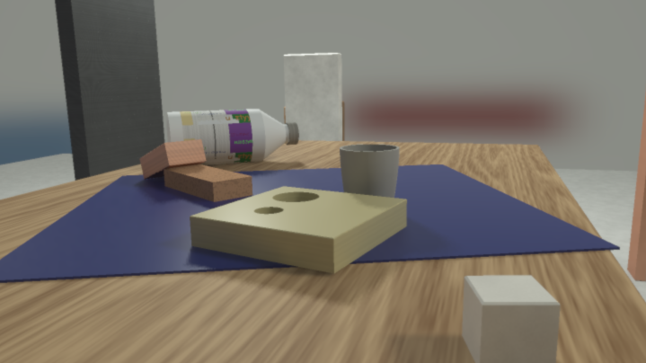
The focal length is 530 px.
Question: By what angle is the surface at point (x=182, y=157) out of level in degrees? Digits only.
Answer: 72

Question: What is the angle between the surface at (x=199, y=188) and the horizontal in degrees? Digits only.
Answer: 90

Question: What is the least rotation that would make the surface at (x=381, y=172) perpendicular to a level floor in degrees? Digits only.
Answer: 5

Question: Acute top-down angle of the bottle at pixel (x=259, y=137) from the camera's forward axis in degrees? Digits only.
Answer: 71

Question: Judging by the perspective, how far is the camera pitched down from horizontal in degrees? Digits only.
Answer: 11

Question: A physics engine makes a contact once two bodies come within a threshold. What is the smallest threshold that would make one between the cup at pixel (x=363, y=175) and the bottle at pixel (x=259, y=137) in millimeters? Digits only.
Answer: 251

